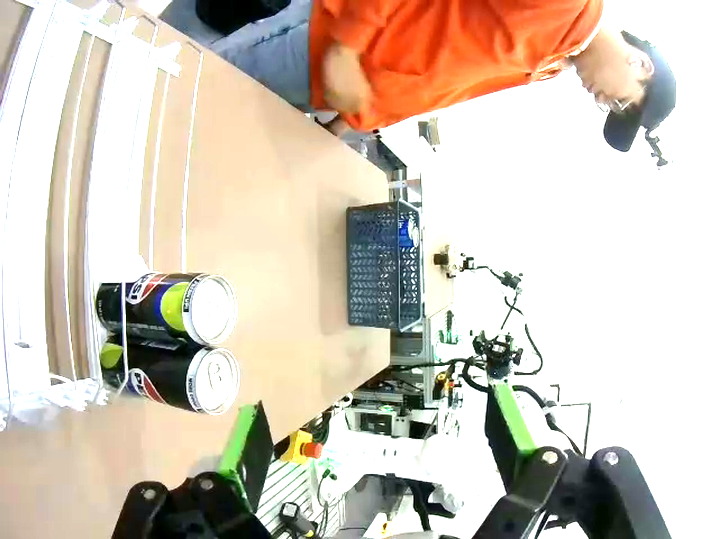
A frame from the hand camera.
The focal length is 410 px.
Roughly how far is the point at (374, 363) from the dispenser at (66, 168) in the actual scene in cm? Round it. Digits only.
93
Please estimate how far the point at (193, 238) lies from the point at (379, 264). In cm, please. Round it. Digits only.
49
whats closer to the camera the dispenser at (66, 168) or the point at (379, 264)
dispenser at (66, 168)
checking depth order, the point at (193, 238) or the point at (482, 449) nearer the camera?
point at (193, 238)
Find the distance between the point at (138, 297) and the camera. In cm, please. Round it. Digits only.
30
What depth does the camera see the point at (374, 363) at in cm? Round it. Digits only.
111
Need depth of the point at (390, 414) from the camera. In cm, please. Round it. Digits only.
290
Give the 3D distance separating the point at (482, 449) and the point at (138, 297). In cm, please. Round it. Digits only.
299
